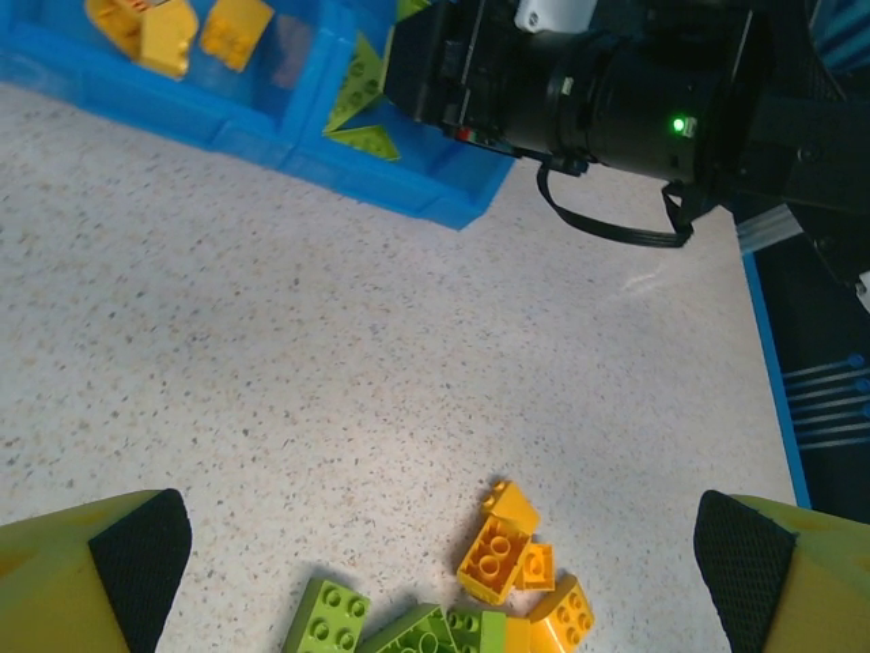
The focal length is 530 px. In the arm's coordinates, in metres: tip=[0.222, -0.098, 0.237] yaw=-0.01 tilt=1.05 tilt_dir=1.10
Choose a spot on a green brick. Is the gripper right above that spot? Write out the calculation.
Green brick: pixel (331, 615)
Where the gripper would land: (161, 543)
Gap right in the image: about 0.086 m
Gap up in the image: about -0.034 m
Image right, in the arm's axes = (cos(yaw), sin(yaw)) = (cos(-0.01), sin(-0.01)) = (1.000, -0.010)
Image up, in the arm's axes = (-sin(yaw), cos(yaw)) = (0.010, 1.000)
Move = gap right * image right + gap up * image up = 0.086 * (1.000, -0.010) + (-0.034) * (0.010, 1.000) = (0.086, -0.035) m
Goal = tip + move = (0.222, -0.098) + (0.086, -0.035) = (0.308, -0.133) m
Distance to move = sqrt(0.086^2 + (-0.035)^2) = 0.093 m
Lined up (within 0.02 m)? 0.093 >= 0.02, so no
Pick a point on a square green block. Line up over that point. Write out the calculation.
Square green block: pixel (479, 631)
Where the gripper would land: (161, 543)
Gap right in the image: about 0.180 m
Gap up in the image: about -0.046 m
Image right, in the arm's axes = (cos(yaw), sin(yaw)) = (cos(-0.01), sin(-0.01)) = (1.000, -0.010)
Image up, in the arm's axes = (-sin(yaw), cos(yaw)) = (0.010, 1.000)
Move = gap right * image right + gap up * image up = 0.180 * (1.000, -0.010) + (-0.046) * (0.010, 1.000) = (0.180, -0.048) m
Goal = tip + move = (0.222, -0.098) + (0.180, -0.048) = (0.402, -0.146) m
Distance to move = sqrt(0.180^2 + (-0.048)^2) = 0.186 m
Lined up before the move (within 0.02 m)? 0.186 >= 0.02, so no
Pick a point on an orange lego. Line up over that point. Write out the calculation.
Orange lego: pixel (487, 572)
Where the gripper would land: (161, 543)
Gap right in the image: about 0.198 m
Gap up in the image: about -0.013 m
Image right, in the arm's axes = (cos(yaw), sin(yaw)) = (cos(-0.01), sin(-0.01)) = (1.000, -0.010)
Image up, in the arm's axes = (-sin(yaw), cos(yaw)) = (0.010, 1.000)
Move = gap right * image right + gap up * image up = 0.198 * (1.000, -0.010) + (-0.013) * (0.010, 1.000) = (0.198, -0.015) m
Goal = tip + move = (0.222, -0.098) + (0.198, -0.015) = (0.420, -0.113) m
Distance to move = sqrt(0.198^2 + (-0.015)^2) = 0.199 m
Lined up before the move (within 0.02 m)? 0.199 >= 0.02, so no
